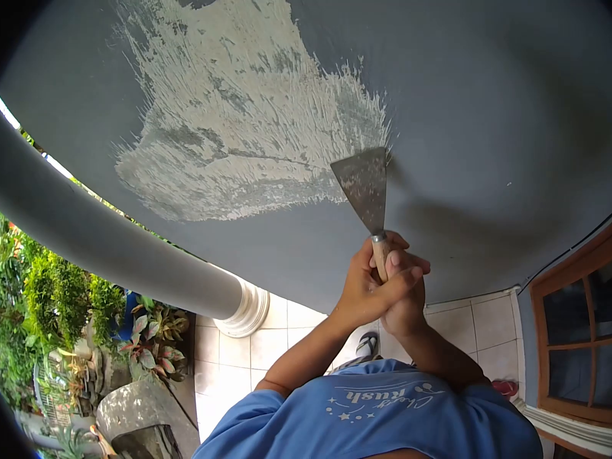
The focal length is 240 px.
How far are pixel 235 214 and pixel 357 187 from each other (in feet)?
0.64

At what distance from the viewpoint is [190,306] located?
4.589 ft

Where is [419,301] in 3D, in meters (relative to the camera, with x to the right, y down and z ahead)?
(0.131, 0.084, 0.240)

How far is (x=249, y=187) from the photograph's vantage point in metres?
0.28

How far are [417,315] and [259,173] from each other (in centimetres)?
24.7

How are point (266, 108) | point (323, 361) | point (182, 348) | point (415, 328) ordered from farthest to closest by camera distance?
point (182, 348) → point (323, 361) → point (415, 328) → point (266, 108)

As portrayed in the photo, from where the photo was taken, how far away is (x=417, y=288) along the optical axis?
0.23 metres

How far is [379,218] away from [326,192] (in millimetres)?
80

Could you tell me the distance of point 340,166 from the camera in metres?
0.22

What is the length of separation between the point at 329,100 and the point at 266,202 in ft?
0.57

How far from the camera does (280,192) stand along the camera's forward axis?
0.29 m

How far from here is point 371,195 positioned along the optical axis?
0.24m

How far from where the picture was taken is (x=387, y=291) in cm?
23.0

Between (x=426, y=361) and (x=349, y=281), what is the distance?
176 mm

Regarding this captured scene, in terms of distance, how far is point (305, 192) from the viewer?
0.29 meters

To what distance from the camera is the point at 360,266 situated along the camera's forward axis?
26.7cm

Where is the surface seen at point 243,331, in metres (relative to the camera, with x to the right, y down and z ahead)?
(-0.447, 0.708, 1.509)

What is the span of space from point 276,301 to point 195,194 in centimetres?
137.9

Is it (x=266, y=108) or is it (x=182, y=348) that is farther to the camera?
(x=182, y=348)

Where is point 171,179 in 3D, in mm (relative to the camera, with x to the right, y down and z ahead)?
(-173, -64, 262)

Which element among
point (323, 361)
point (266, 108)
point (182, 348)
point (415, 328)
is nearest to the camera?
point (266, 108)

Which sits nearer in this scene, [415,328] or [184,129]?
[184,129]
